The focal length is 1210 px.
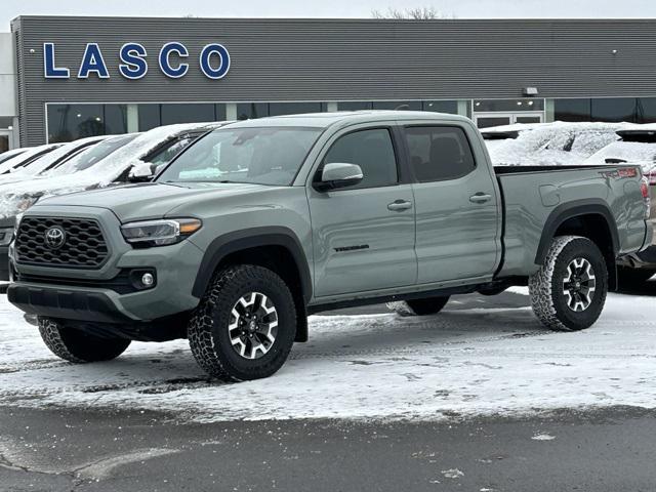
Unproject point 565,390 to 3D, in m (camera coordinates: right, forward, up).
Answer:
(1.43, 7.29, -0.87)

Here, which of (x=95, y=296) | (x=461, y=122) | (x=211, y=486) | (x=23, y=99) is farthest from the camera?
(x=23, y=99)

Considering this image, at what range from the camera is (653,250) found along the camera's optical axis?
11844mm

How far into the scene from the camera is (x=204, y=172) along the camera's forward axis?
870 cm

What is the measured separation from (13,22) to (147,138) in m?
24.9

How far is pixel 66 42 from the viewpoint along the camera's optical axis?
120 feet

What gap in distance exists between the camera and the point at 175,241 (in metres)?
7.41

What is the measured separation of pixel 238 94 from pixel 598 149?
76.9ft

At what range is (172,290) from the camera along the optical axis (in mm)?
7328

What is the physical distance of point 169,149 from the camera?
13.9 metres

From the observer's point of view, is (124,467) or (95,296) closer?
(124,467)

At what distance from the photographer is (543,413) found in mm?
6652

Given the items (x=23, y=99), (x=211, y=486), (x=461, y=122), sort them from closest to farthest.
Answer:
(x=211, y=486) → (x=461, y=122) → (x=23, y=99)

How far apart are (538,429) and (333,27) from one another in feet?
112

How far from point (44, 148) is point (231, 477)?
16487 mm

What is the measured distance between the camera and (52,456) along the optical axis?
5941 mm

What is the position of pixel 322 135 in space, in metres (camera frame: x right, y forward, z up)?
(-0.04, 8.46, 0.77)

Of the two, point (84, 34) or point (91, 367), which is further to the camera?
point (84, 34)

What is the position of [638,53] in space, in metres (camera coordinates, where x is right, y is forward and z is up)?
(10.82, 42.09, 6.71)

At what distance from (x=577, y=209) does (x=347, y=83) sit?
30.2m

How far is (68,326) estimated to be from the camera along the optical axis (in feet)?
26.0

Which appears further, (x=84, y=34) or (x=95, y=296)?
(x=84, y=34)

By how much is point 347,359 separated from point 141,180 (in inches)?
115
